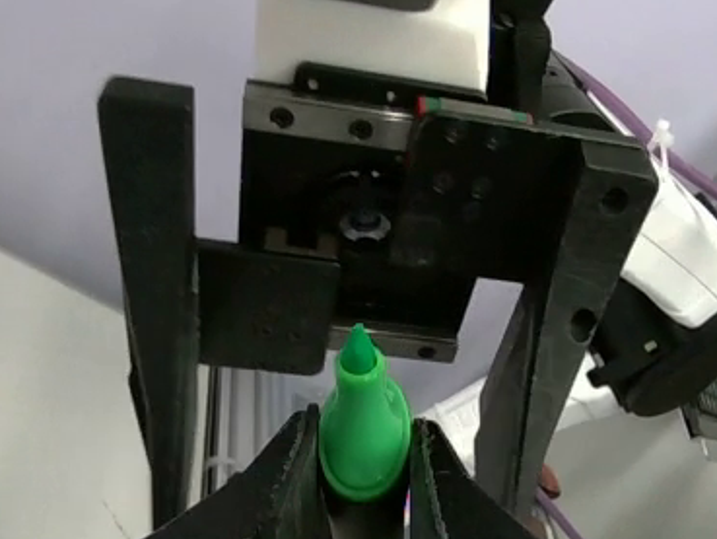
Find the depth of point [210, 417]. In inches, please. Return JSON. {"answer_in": 28.8}
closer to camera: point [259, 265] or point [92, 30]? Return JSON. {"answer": "point [259, 265]"}
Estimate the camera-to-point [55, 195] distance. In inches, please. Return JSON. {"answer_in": 28.4}
